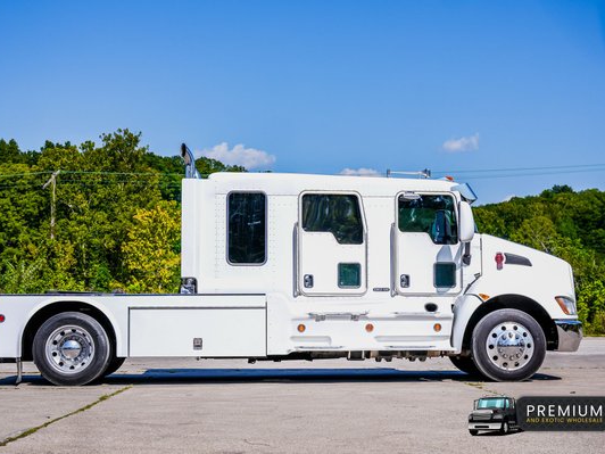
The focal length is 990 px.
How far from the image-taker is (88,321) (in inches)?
509

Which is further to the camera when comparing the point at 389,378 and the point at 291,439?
the point at 389,378

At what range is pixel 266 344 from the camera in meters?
13.0

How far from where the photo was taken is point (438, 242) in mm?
13567

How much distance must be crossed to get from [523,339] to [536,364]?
0.37 meters

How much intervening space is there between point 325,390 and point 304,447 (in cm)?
464

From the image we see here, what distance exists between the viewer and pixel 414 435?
8.03 meters

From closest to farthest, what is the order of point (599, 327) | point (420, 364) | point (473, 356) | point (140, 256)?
point (473, 356)
point (420, 364)
point (599, 327)
point (140, 256)

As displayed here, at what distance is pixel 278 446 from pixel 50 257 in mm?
68135

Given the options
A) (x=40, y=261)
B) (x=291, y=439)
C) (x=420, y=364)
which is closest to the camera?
(x=291, y=439)

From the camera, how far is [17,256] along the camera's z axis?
2890 inches

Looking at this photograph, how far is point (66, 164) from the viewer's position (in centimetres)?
7949

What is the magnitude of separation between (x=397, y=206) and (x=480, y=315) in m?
1.89

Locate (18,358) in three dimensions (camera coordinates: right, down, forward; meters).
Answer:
(-3.77, 1.75, 13.08)

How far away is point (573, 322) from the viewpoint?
44.7 feet

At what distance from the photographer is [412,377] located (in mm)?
14666

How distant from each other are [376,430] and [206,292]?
532 cm

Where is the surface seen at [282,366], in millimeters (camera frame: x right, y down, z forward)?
(-358, 2518, 17763)

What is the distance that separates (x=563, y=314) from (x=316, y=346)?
11.3 feet

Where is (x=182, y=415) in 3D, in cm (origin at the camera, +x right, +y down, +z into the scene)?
(-115, 181, 943)

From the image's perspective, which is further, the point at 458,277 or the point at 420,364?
the point at 420,364

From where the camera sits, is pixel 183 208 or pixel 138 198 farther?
pixel 138 198

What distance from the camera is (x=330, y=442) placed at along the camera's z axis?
7714 millimetres
